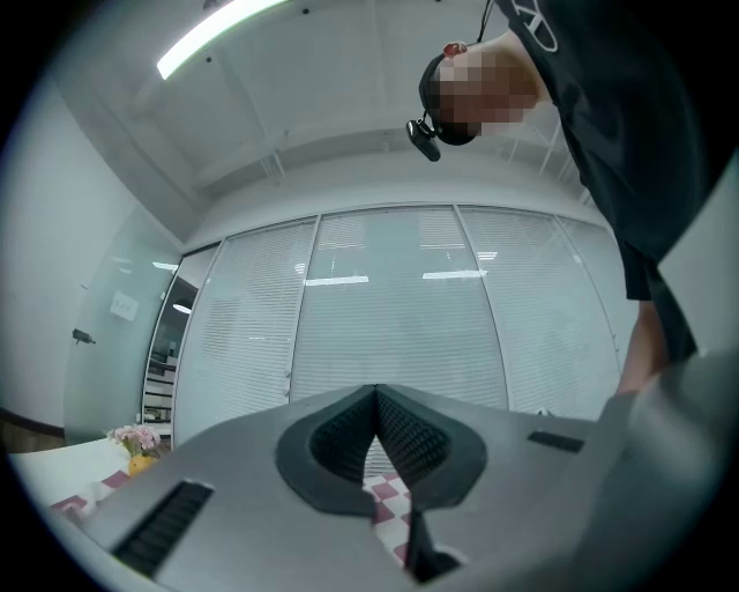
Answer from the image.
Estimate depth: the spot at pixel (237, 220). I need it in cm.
The camera is 151.4 cm from the spot at pixel (237, 220).
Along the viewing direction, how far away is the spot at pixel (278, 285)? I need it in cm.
109.0 cm.
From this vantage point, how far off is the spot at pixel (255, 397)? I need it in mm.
About 788 mm from the camera.
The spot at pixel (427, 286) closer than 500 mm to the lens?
no
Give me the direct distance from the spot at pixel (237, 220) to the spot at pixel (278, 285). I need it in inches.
My estimate is 46.4 in.
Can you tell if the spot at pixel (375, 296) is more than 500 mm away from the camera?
yes
